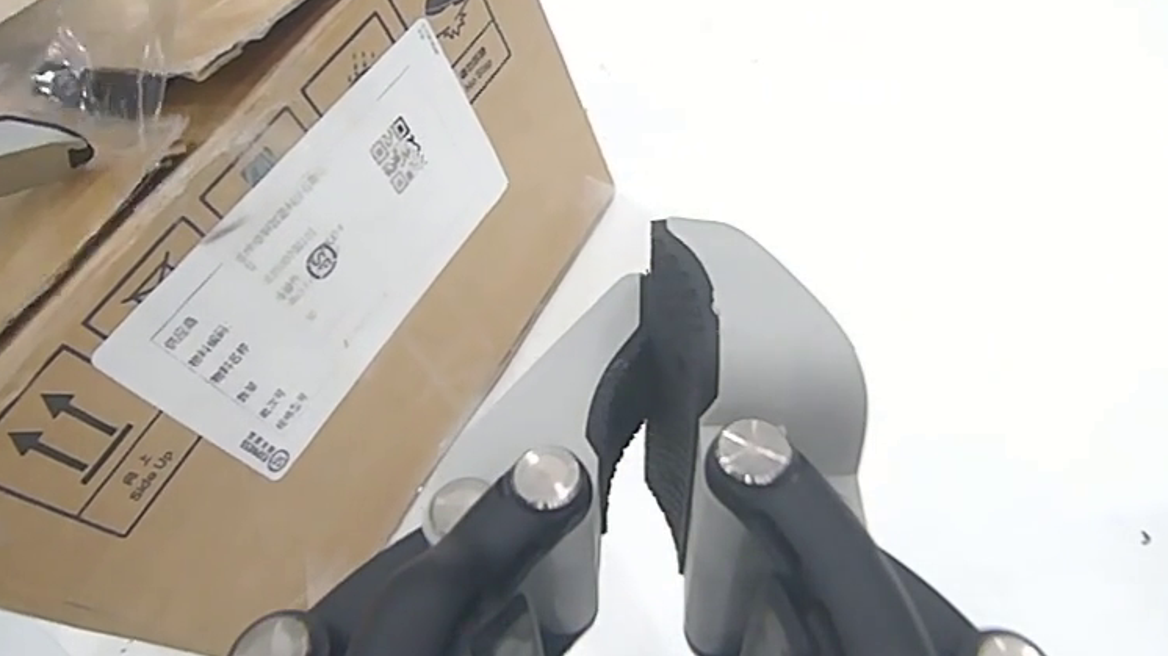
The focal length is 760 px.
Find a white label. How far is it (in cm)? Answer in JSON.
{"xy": [273, 317], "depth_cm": 21.6}
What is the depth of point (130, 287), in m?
0.18
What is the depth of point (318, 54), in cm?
20.4
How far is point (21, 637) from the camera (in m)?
0.97
